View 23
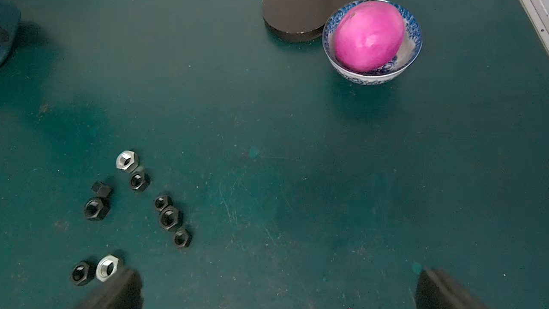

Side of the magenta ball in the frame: right.
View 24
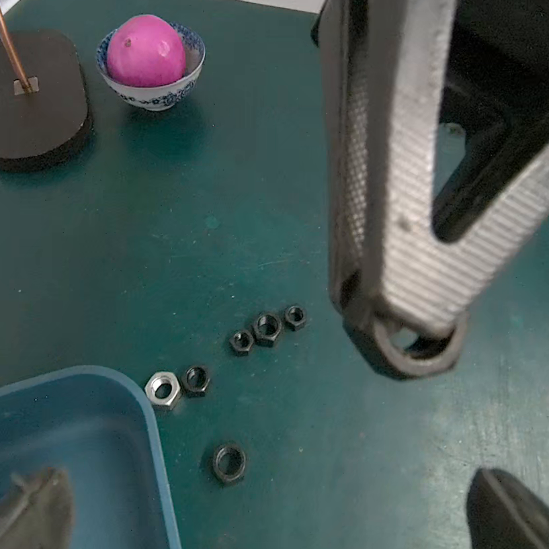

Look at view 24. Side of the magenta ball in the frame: left.
